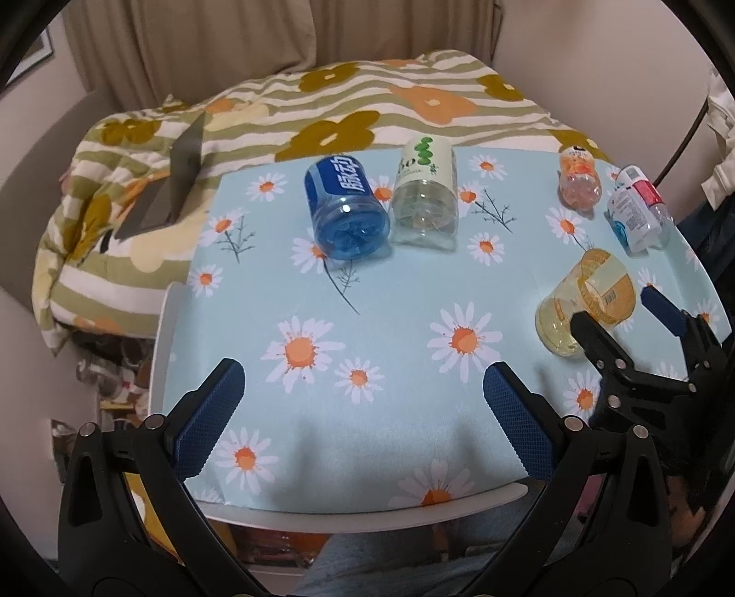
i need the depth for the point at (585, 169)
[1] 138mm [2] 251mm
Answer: 2
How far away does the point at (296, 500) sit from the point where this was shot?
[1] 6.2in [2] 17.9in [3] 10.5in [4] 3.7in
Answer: 1
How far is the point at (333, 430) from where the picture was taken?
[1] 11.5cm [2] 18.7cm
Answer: 2
